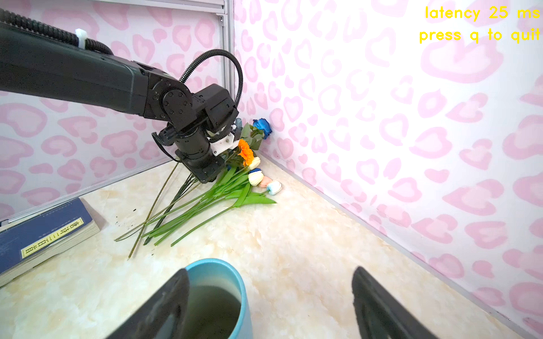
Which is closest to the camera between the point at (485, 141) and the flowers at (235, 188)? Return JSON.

{"answer": "point at (485, 141)"}

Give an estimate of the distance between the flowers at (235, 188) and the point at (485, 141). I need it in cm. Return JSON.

{"answer_cm": 51.7}

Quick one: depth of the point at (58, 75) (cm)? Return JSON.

{"answer_cm": 18.9}

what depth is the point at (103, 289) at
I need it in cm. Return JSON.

{"answer_cm": 33.6}

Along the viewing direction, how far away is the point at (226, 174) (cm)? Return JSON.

{"answer_cm": 53.3}

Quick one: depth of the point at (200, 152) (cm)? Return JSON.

{"answer_cm": 36.9}

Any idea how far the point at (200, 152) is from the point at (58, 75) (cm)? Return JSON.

{"answer_cm": 20.4}

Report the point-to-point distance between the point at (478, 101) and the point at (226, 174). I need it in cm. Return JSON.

{"answer_cm": 52.7}

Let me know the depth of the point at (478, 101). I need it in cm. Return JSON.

{"answer_cm": 31.2}

